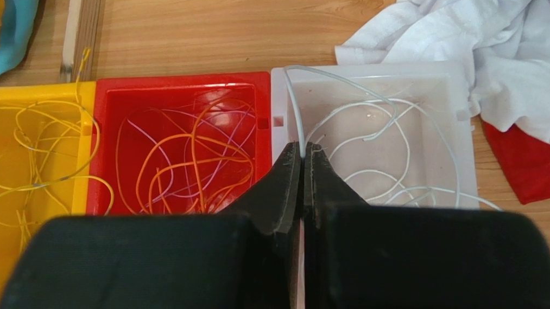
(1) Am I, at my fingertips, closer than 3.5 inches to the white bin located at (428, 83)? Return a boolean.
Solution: false
